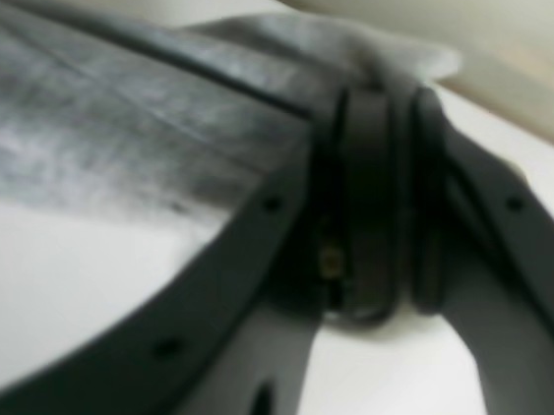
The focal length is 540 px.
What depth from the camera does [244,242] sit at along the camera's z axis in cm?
8.0

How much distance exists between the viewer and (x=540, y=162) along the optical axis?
0.590 metres

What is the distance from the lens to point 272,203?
0.089 metres

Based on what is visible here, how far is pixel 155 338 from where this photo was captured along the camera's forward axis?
0.065m

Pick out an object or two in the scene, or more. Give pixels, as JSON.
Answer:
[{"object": "T-shirt", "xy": [11, 94]}]
